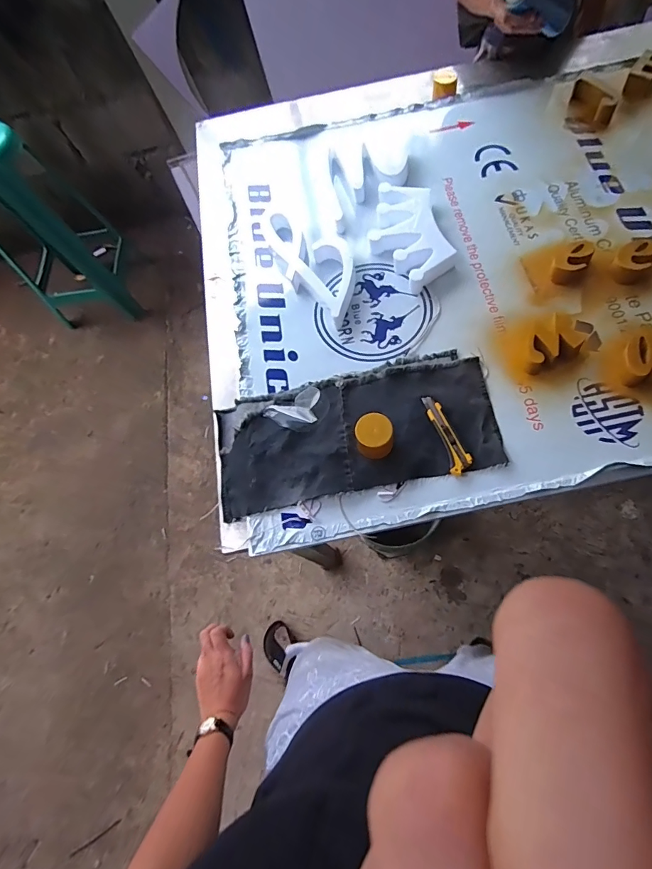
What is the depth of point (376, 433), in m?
0.688
